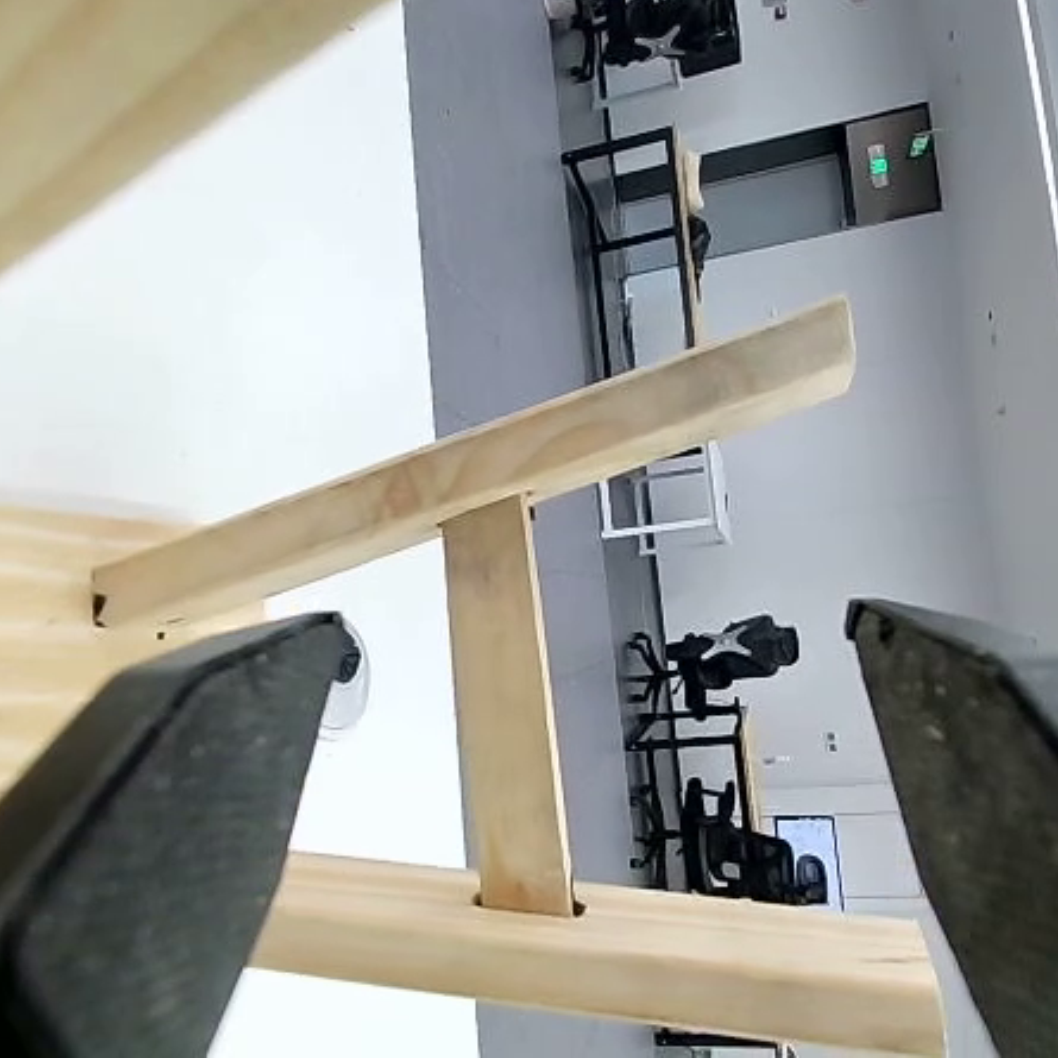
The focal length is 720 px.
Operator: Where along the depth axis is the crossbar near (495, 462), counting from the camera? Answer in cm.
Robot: Close to 18.2 centimeters.
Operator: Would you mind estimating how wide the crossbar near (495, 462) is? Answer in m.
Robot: I'd say 0.020 meters.
